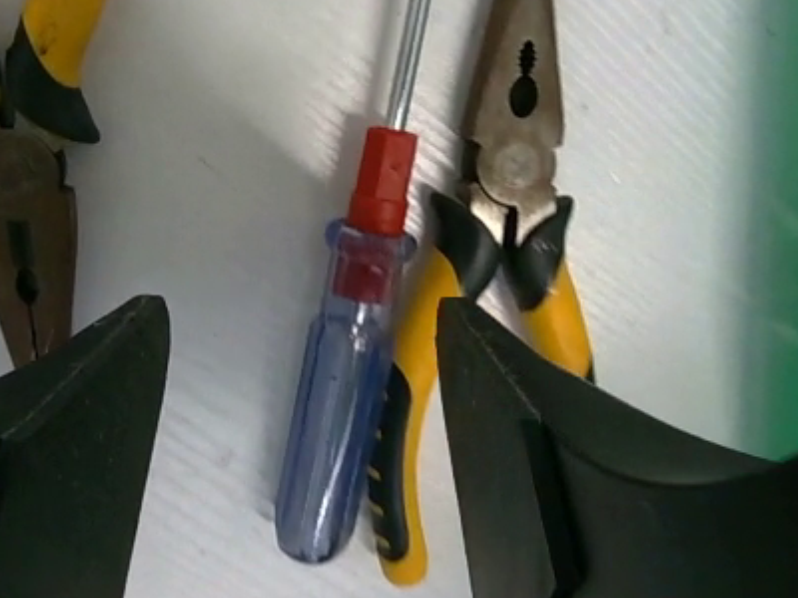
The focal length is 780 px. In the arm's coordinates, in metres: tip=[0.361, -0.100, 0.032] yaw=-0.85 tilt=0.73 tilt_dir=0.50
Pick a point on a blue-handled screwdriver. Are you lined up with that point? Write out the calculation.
Blue-handled screwdriver: pixel (356, 337)
Spot straight below the gripper: (280, 275)
Offset right in the picture ≈ 0.016 m
Offset up in the picture ≈ -0.012 m
Picture right, in the arm's axes = (cos(yaw), sin(yaw)) = (cos(-0.85), sin(-0.85)) = (0.660, -0.751)
Picture up, in the arm's axes = (-sin(yaw), cos(yaw)) = (0.751, 0.660)
Move = offset right × picture right + offset up × picture up = 0.016 × (0.660, -0.751) + (-0.012) × (0.751, 0.660) = (0.002, -0.020) m
Target = tip + move = (0.361, -0.100) + (0.002, -0.020) = (0.363, -0.120) m
Distance to move = √(0.002² + (-0.020)²) = 0.02010 m
Lined up (within 0.02 m)? 0.02010 ≥ 0.02, so no
